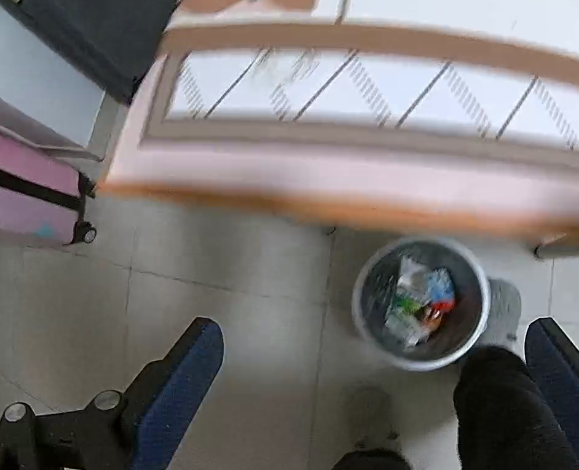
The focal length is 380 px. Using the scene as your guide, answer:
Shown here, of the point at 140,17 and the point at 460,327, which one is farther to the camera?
the point at 140,17

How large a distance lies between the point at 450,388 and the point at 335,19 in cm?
85.5

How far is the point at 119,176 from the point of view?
0.256 meters

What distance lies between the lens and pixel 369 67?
0.225m

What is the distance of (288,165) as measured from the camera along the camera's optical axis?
0.228 meters

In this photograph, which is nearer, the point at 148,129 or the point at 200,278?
the point at 148,129

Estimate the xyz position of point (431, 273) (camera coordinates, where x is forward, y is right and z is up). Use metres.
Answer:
(0.706, 0.276, -0.078)

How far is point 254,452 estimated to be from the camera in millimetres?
886

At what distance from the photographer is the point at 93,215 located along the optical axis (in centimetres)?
107.8

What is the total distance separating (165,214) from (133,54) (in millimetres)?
465

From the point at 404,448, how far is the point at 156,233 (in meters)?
0.859

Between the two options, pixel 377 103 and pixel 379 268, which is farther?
pixel 379 268

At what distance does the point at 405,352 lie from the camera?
674 millimetres

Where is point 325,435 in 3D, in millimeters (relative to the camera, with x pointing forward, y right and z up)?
(857, 67, -506)

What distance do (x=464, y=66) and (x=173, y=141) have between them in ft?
0.668

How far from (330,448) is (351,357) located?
0.256 m

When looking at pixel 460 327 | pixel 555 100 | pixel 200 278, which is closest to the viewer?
pixel 555 100

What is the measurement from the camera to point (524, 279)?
0.807 metres

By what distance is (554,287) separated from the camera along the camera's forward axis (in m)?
0.785

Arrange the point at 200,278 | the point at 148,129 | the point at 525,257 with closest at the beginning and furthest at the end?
the point at 148,129 < the point at 525,257 < the point at 200,278

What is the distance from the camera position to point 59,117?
895mm

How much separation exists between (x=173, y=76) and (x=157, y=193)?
8.9 centimetres

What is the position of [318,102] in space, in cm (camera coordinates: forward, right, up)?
(23.0, 1.7, 8.4)
